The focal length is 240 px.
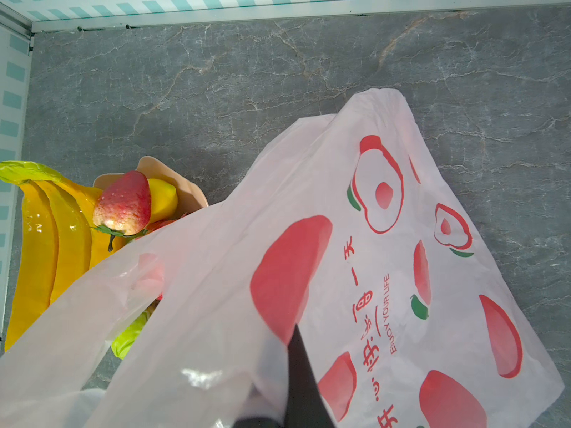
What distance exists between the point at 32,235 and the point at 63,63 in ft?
1.250

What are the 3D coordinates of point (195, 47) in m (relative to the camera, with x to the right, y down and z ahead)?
(-0.149, -0.258, 0.388)

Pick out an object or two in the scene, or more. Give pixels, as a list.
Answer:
- plastic bag (282,277)

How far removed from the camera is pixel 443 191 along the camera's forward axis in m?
0.277

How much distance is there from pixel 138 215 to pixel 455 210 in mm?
368

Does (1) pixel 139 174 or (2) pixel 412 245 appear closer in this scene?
(2) pixel 412 245

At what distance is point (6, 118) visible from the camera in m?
0.532

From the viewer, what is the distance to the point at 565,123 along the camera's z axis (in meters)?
0.268

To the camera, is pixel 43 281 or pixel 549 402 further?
pixel 43 281

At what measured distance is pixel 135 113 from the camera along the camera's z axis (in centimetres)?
42.2

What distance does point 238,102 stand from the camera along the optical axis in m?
0.369

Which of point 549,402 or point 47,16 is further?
point 47,16

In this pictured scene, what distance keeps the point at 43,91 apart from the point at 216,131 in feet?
1.360

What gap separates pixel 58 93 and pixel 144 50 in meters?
0.219

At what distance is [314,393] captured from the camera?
63 millimetres

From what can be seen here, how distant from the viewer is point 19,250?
509 mm

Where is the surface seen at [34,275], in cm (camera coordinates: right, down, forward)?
(-29.9, 6.8, 28.7)

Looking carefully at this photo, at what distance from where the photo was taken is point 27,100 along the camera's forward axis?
1.623ft
